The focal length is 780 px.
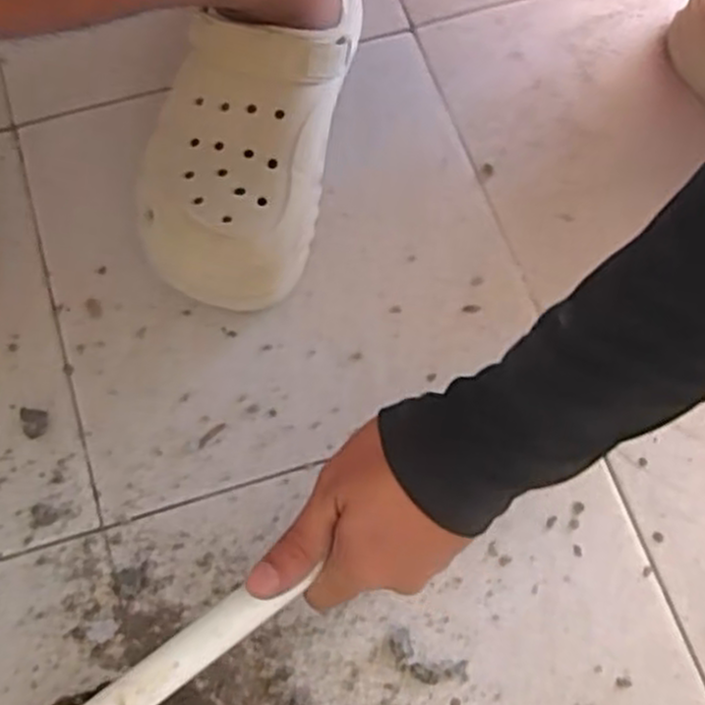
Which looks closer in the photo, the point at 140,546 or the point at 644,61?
the point at 140,546

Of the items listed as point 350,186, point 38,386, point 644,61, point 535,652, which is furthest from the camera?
point 644,61

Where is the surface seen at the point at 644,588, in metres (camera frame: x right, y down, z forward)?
(0.166, 0.136, 0.448)

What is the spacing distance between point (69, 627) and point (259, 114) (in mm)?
321

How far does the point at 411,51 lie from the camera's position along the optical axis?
591 mm

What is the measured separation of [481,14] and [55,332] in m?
0.39

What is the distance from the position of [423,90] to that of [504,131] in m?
0.07

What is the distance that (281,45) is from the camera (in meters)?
0.47

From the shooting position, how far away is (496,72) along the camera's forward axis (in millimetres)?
586

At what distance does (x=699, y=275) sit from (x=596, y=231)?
0.855 feet

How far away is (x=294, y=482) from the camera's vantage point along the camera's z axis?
1.516ft

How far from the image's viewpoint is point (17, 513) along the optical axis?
1.459ft

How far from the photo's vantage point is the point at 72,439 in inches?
18.30

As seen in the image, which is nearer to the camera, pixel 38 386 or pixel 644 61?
pixel 38 386

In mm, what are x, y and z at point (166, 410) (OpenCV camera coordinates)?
(-116, 36, 475)

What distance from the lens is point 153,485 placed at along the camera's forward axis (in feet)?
1.50

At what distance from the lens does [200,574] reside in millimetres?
438

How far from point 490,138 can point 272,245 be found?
19.5 centimetres

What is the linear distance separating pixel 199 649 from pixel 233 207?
253 mm

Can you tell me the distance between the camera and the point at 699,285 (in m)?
0.30

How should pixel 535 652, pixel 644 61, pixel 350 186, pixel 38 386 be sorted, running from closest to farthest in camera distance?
pixel 535 652
pixel 38 386
pixel 350 186
pixel 644 61

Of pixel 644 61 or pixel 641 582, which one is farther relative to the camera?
pixel 644 61

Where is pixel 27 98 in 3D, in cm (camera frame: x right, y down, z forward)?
(-23.6, -18.2, 56.2)
